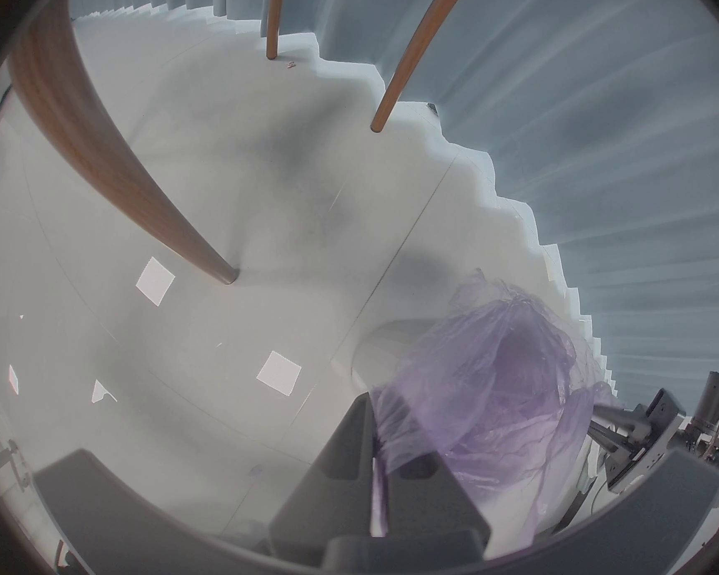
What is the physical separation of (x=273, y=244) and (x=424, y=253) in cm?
29.3

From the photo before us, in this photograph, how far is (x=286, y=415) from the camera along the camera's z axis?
1.083ft

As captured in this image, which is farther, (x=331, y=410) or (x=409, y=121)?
(x=409, y=121)

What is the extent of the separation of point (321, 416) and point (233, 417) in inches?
6.01

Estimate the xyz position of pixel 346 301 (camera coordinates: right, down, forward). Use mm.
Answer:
(-23, 24, 379)

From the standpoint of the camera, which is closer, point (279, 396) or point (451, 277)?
point (279, 396)

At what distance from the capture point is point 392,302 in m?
0.404

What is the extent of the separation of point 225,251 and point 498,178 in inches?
25.64

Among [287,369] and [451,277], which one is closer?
[287,369]

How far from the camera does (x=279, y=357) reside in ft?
1.110

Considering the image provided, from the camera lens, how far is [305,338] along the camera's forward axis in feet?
1.161

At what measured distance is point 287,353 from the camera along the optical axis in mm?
343

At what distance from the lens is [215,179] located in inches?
12.71

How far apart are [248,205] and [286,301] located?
0.595ft

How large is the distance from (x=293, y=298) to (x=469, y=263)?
396 mm

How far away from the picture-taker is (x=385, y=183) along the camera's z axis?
420 mm

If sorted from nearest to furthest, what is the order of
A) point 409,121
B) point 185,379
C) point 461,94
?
point 185,379 → point 461,94 → point 409,121

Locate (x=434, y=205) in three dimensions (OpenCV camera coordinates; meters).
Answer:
(0.168, -0.186, 0.452)

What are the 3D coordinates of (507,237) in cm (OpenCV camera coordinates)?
(41.9, -14.2, 52.1)

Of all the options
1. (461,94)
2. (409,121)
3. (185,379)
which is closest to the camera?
(185,379)

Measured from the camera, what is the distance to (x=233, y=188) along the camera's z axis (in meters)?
0.332

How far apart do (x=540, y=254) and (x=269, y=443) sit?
886mm

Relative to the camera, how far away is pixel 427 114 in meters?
0.477
